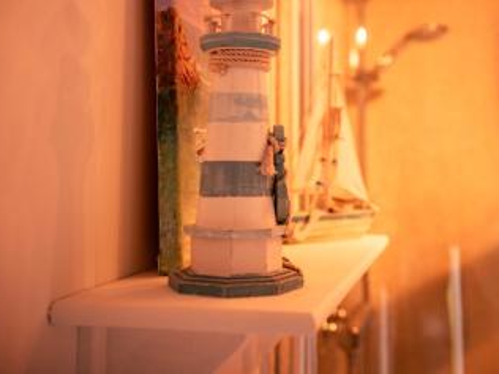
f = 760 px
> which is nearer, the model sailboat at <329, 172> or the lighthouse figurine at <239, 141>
the lighthouse figurine
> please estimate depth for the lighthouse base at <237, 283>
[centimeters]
56.4cm
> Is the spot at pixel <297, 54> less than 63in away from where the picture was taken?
yep
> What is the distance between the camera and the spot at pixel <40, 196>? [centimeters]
53.1cm
